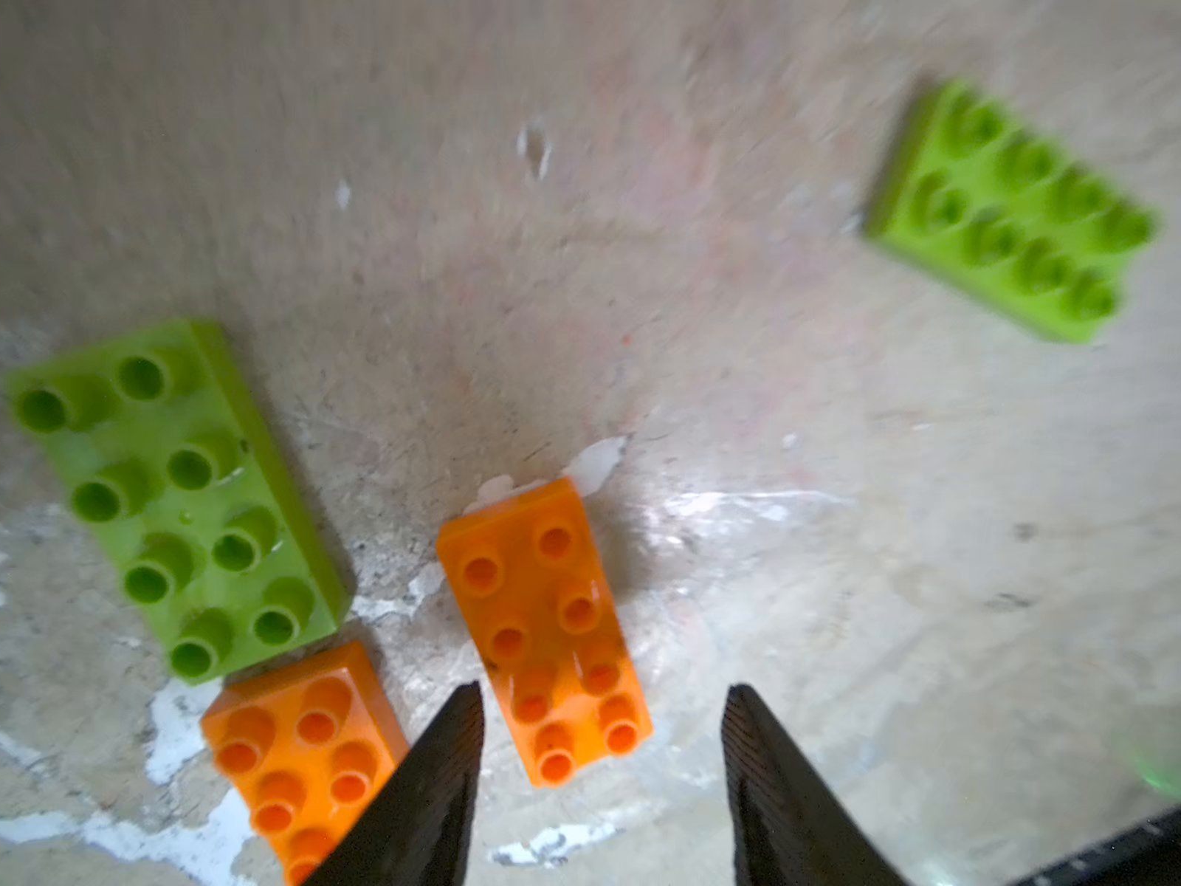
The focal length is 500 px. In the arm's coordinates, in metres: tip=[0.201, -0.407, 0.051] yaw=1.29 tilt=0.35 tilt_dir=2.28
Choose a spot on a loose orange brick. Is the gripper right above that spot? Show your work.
Loose orange brick: pixel (546, 627)
Where the gripper would land: (595, 664)
Error right in the picture ≈ -0.010 m
Error up in the picture ≈ 0.010 m
Picture right, in the arm's axes = (cos(yaw), sin(yaw)) = (cos(1.29), sin(1.29)) = (0.277, 0.961)
Picture up, in the arm's axes = (-sin(yaw), cos(yaw)) = (-0.961, 0.277)
Move = error right * picture right + error up * picture up = -0.010 * (0.277, 0.961) + 0.010 * (-0.961, 0.277) = (-0.012, -0.007) m
New position = tip + move = (0.201, -0.407) + (-0.012, -0.007) = (0.189, -0.414) m
Length of the move = sqrt((-0.012)^2 + (-0.007)^2) = 0.014 m
Lined up (within 0.02 m)? 0.014 < 0.02, so yes
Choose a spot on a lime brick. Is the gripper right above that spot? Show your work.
Lime brick: pixel (173, 498)
Where the gripper would land: (595, 664)
Error right in the picture ≈ -0.079 m
Error up in the picture ≈ 0.040 m
Picture right, in the arm's axes = (cos(yaw), sin(yaw)) = (cos(1.29), sin(1.29)) = (0.277, 0.961)
Picture up, in the arm's axes = (-sin(yaw), cos(yaw)) = (-0.961, 0.277)
Move = error right * picture right + error up * picture up = -0.079 * (0.277, 0.961) + 0.040 * (-0.961, 0.277) = (-0.060, -0.065) m
New position = tip + move = (0.201, -0.407) + (-0.060, -0.065) = (0.141, -0.472) m
Length of the move = sqrt((-0.060)^2 + (-0.065)^2) = 0.088 m
Lined up (within 0.02 m)? 0.088 >= 0.02, so no
